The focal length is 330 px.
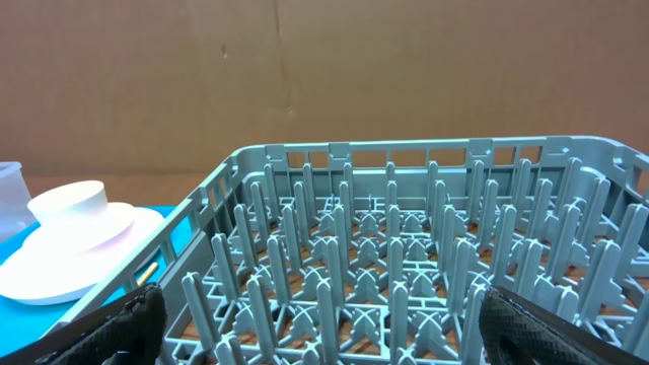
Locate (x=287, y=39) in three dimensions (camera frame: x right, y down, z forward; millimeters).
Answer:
(-56, -234, 540)

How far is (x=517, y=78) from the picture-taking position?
20.33 inches

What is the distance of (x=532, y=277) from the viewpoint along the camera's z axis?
11.05 inches

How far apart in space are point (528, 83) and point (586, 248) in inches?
11.11

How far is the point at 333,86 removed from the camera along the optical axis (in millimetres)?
563

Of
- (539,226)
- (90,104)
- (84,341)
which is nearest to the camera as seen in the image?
(84,341)

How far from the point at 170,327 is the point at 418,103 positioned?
18.72 inches

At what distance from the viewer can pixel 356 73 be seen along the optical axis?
0.548 metres

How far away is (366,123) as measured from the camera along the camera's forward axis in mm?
581

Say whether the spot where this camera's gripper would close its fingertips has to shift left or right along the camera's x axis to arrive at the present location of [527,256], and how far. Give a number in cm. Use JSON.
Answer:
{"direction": "right", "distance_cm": 17.2}

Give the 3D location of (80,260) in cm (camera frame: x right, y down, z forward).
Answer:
(-27.0, 8.8, 36.5)

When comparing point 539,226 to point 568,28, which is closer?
point 539,226

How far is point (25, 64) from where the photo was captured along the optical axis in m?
0.635

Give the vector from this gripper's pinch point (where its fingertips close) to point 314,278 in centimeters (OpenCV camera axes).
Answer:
(-0.7, 6.3, 23.7)

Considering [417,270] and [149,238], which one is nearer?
[149,238]

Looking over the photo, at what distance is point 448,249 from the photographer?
13.32 inches

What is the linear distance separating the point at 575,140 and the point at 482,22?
0.220 metres

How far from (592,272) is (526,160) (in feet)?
0.565

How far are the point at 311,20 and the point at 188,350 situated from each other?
48.0 cm

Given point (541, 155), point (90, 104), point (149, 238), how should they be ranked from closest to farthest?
point (149, 238), point (541, 155), point (90, 104)

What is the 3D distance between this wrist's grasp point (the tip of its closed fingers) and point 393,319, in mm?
166

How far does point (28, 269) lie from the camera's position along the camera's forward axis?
38.5cm

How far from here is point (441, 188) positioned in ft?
1.286

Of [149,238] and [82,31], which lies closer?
[149,238]

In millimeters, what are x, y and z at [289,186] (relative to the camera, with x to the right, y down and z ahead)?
(-49, 7, 500)

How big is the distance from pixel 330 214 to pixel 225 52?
34.3cm

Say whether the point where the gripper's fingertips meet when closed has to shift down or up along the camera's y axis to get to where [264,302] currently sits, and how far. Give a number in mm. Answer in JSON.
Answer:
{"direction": "down", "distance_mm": 58}
